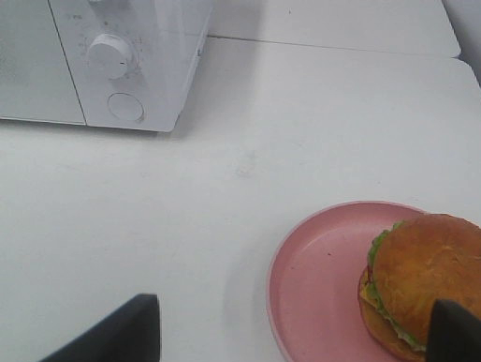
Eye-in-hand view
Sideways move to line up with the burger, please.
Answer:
95 mm right
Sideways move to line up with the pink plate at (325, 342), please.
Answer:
24 mm right
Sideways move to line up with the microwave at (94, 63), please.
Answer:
182 mm left
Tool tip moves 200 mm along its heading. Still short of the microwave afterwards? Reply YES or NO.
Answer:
YES
